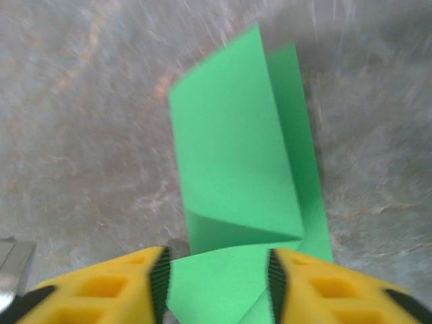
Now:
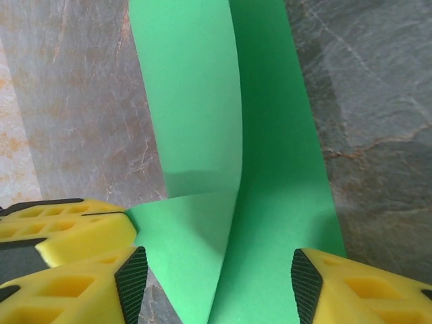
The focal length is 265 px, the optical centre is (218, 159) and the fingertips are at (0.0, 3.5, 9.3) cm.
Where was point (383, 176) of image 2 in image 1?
[365, 231]
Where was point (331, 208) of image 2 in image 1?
[328, 250]
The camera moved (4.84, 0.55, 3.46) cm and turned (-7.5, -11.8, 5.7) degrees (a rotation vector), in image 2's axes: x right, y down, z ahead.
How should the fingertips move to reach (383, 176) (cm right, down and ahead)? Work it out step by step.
Same point in image 1: (365, 231)
Lens distortion: small
With the camera's turn undone = (365, 231) rotated by (7.5, 11.8, -5.7) degrees = (448, 183)
Parallax in x = 448 − 383 = 65 px
Pixels from centre = 448 − 218 = 230 px
Depth = (focal length × move right − pixels from centre × move ahead) / parallax = (265 × 4.84 − 230 × 3.46) / 65 = (1282.6 − 795.8) / 65 = 486.8 / 65 = 7.5 cm
Right of the camera = (x − centre x) × depth / focal length = (383 − 218) × 7.5 / 265 = 4.7 cm
Down from the camera = (y − centre y) × depth / focal length = (176 − 159) × 7.5 / 265 = 0.5 cm
Offset = (right, down, depth) − fingertips = (4.7, 0.5, 7.5) − (0.0, 3.5, 9.3) = (4.7, -3.0, -1.8) cm
Between the fingers? no
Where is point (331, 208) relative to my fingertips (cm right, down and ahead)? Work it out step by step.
Same point in image 1: (328, 250)
Lens distortion: small
With the camera's turn undone = (328, 250) rotated by (7.5, 11.8, -5.7) degrees = (401, 206)
Parallax in x = 401 − 331 = 70 px
Pixels from centre = 401 − 218 = 183 px
Depth = (focal length × move right − pixels from centre × move ahead) / parallax = (265 × 4.84 − 183 × 3.46) / 70 = (1282.6 − 633.18) / 70 = 649.42 / 70 = 9.3 cm
Right of the camera = (x − centre x) × depth / focal length = (331 − 218) × 9.3 / 265 = 4.0 cm
Down from the camera = (y − centre y) × depth / focal length = (208 − 159) × 9.3 / 265 = 1.7 cm
Offset = (right, down, depth) − fingertips = (4.0, 1.7, 9.3) − (0.0, 3.5, 9.3) = (4.0, -1.8, 0.0) cm
Between the fingers? maybe
